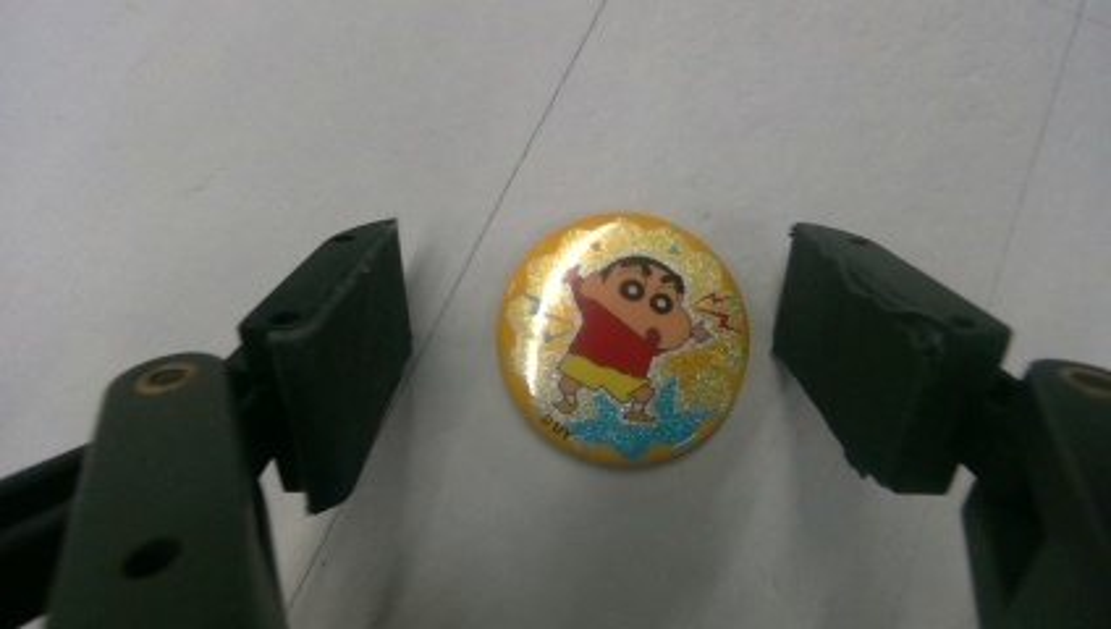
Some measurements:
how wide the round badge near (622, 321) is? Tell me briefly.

The round badge near (622, 321): about 4.4 cm.

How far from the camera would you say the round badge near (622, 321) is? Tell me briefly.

About 9.9 cm from the camera.

